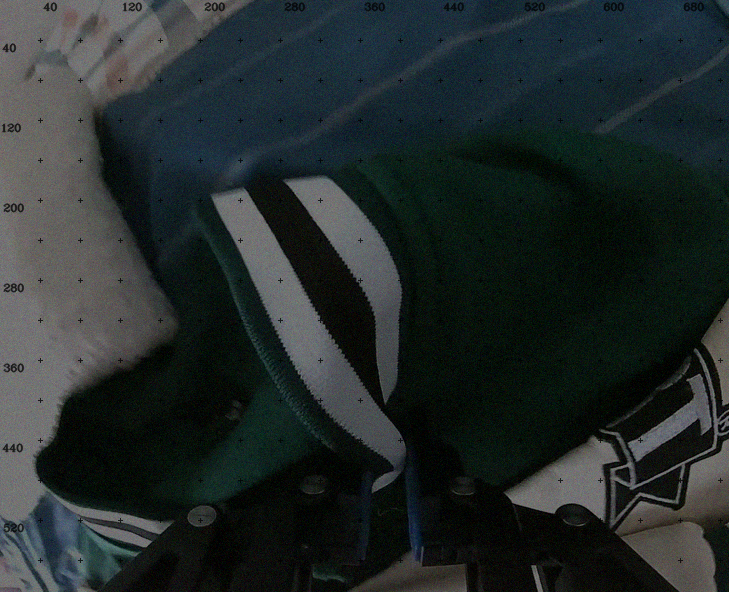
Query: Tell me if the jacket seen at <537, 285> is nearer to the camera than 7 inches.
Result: yes
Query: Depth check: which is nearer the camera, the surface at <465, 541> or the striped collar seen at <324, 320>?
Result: the surface at <465, 541>
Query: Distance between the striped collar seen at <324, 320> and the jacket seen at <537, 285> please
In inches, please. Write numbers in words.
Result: three inches
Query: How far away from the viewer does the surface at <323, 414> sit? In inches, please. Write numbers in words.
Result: three inches
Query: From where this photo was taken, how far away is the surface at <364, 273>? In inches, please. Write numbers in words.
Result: three inches
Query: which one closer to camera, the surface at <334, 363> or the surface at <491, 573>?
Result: the surface at <491, 573>
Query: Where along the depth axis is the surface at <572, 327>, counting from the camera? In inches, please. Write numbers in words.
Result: four inches
